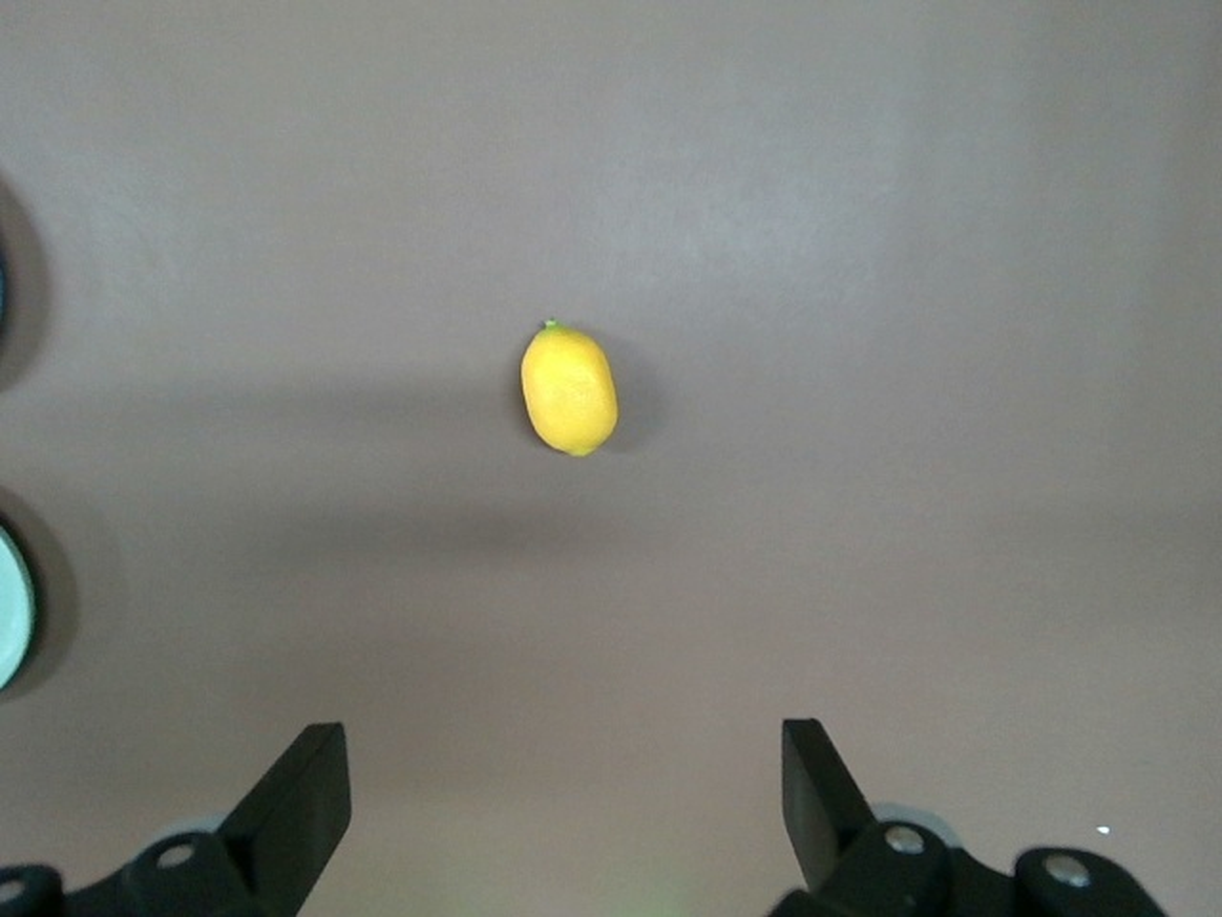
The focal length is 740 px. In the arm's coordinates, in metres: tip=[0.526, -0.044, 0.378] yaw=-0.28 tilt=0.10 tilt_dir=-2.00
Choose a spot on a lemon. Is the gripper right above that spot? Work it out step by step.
Lemon: at (566, 371)
Spot straight below the gripper: (601, 446)
Error right in the picture ≈ -0.022 m
Error up in the picture ≈ 0.050 m
Picture right, in the arm's axes = (cos(yaw), sin(yaw)) = (cos(-0.28), sin(-0.28)) = (0.961, -0.276)
Picture up, in the arm's axes = (-sin(yaw), cos(yaw)) = (0.276, 0.961)
Move = error right × picture right + error up × picture up = -0.022 × (0.961, -0.276) + 0.050 × (0.276, 0.961) = (-0.007, 0.054) m
Target = tip + move = (0.526, -0.044) + (-0.007, 0.054) = (0.519, 0.010) m
Distance to move = √((-0.007)² + 0.054²) = 0.054 m
Lined up (within 0.02 m)? 0.054 ≥ 0.02, so no
